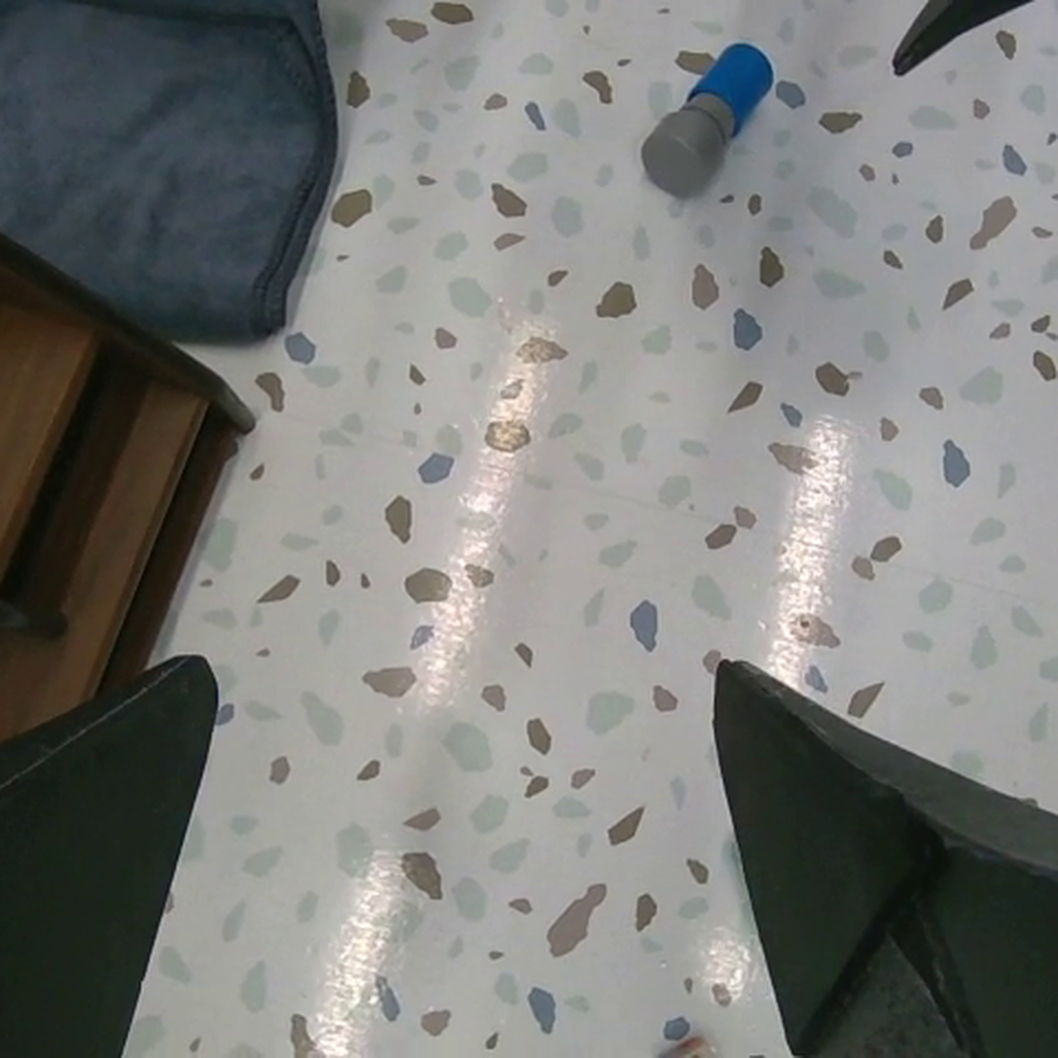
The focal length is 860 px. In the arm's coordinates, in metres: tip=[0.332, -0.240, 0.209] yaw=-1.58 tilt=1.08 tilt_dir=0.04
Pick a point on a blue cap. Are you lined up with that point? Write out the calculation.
Blue cap: at (741, 78)
Spot straight below the gripper: (517, 715)
Offset right in the picture: about 0.099 m
Offset up in the picture: about 0.268 m
Picture right, in the arm's axes = (cos(yaw), sin(yaw)) = (cos(-1.58), sin(-1.58)) = (-0.009, -1.000)
Picture up, in the arm's axes = (-sin(yaw), cos(yaw)) = (1.000, -0.009)
Move = offset right * picture right + offset up * picture up = 0.099 * (-0.009, -1.000) + 0.268 * (1.000, -0.009) = (0.267, -0.101) m
Target = tip + move = (0.332, -0.240) + (0.267, -0.101) = (0.599, -0.341) m
Length of the move = sqrt(0.267^2 + (-0.101)^2) = 0.285 m
Lined up (within 0.02 m)? 0.285 >= 0.02, so no
